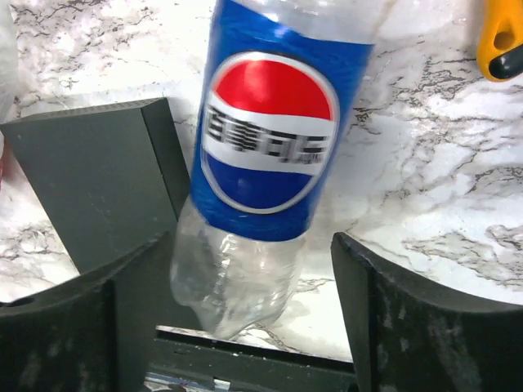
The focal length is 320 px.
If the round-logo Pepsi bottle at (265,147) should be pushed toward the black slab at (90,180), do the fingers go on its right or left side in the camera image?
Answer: right
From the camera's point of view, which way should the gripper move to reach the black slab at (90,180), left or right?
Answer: left
